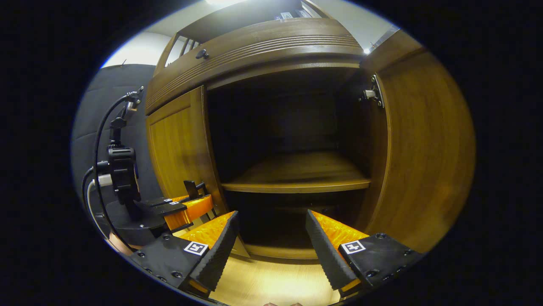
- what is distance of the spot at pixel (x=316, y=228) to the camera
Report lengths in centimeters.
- 10.7 cm.
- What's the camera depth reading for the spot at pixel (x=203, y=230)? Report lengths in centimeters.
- 9.5 cm.
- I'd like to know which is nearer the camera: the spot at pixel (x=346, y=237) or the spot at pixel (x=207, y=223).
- The spot at pixel (x=346, y=237).
